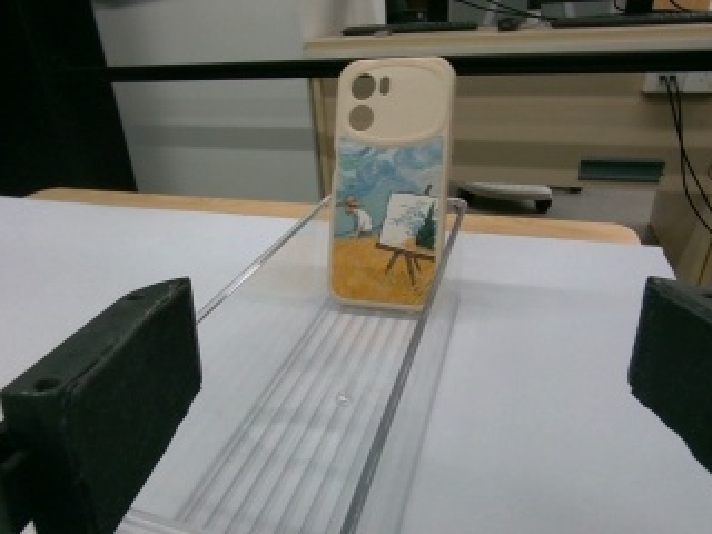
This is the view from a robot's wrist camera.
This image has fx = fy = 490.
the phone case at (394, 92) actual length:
6.6 inches.
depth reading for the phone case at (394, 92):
12.7 inches.
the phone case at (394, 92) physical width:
3.0 inches.
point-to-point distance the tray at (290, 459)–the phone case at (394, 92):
9.2 inches.
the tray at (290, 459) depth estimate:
8.9 inches.
